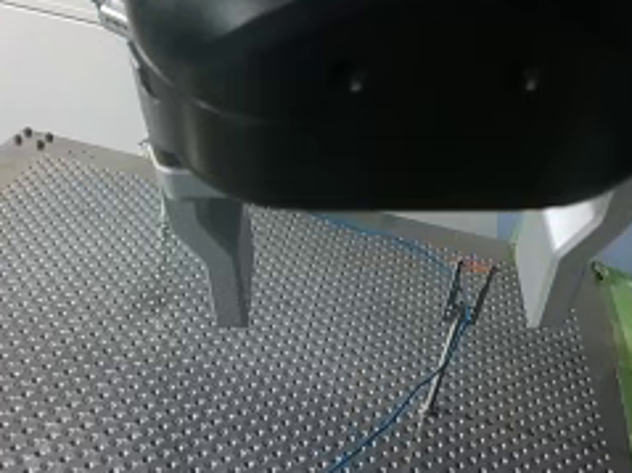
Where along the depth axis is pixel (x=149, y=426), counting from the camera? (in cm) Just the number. 67.7
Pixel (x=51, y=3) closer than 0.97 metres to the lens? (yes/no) no
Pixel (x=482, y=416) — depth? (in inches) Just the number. 30.1
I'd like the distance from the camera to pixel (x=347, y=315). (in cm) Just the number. 87.8
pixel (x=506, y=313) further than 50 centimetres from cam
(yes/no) yes
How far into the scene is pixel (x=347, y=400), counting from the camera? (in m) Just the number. 0.753
